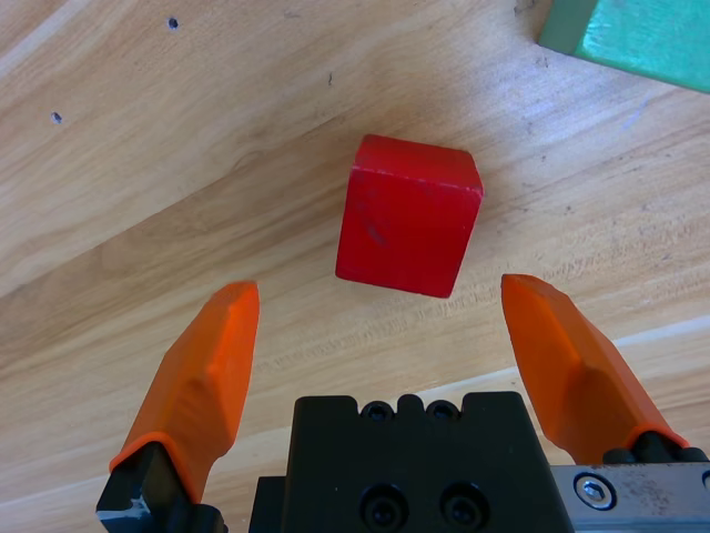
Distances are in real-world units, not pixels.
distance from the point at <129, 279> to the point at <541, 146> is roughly 8 in
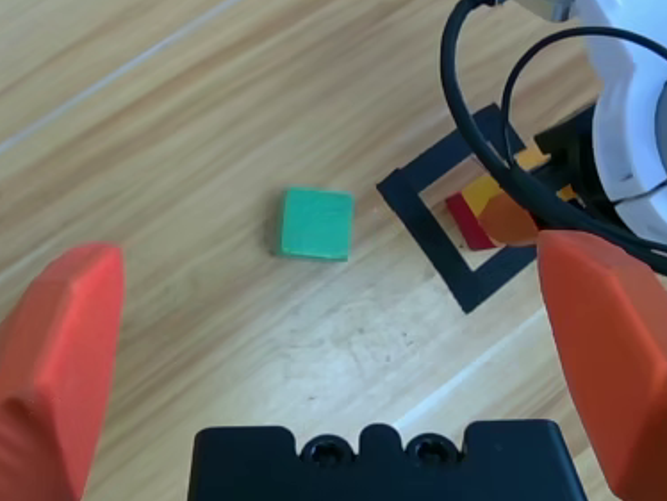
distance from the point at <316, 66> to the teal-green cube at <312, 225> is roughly 5 in
